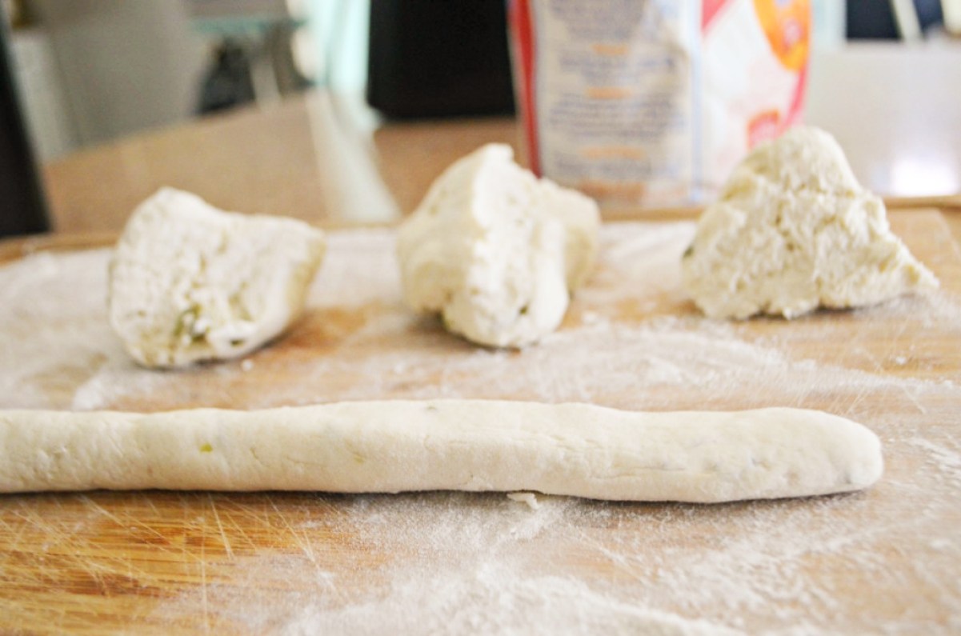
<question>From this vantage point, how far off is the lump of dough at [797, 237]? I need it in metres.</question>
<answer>0.430 m.</answer>
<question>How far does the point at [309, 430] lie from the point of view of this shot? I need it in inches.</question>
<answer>15.4 in.</answer>
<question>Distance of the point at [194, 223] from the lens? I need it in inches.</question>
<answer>18.1 in.</answer>
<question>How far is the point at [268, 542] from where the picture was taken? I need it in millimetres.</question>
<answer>379 mm.</answer>
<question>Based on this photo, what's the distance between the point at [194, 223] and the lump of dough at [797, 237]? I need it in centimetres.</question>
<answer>22.5 cm.</answer>
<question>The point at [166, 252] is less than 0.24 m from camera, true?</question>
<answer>Nope.</answer>
